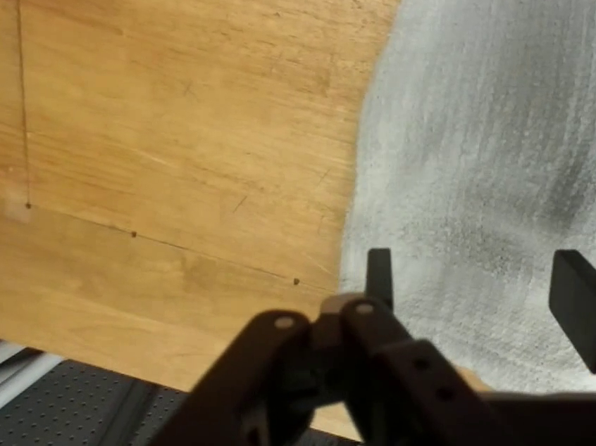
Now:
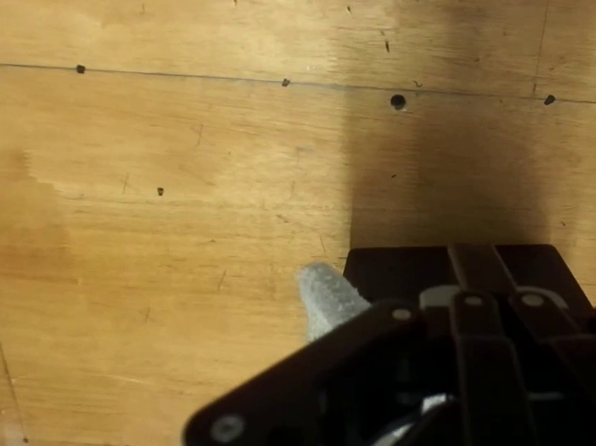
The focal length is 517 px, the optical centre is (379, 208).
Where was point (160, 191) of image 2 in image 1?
out of view
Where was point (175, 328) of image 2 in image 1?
[213, 108]
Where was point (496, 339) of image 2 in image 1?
on the gripper
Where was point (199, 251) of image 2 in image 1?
[259, 23]
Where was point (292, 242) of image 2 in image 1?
[359, 33]
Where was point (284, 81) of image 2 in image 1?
out of view
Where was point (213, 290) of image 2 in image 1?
[263, 71]
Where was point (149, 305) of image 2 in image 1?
[192, 76]
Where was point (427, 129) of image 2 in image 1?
out of view
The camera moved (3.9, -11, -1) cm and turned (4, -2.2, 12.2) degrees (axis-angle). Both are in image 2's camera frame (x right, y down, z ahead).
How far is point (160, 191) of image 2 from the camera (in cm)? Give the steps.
Match in image 1: out of view, so can't triangulate
Depth ≈ 34.4 cm
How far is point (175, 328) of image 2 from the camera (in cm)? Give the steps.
Match in image 1: (213, 108)
Lens distortion: small
Corrected for the turn = (213, 108) rotated by (-4, 2.2, -12.2) degrees = (223, 180)
Parallax in y = 180 - 328 = -148 px
Pixels from centre = 180 - 208 = -28 px
Depth = (focal length · move down - pixels from centre · move ahead) / parallax = (517 · (-11) - (-28) · (-1)) / (-148) = (-5687 - 28) / (-148) = -5715 / (-148) = 38.6 cm
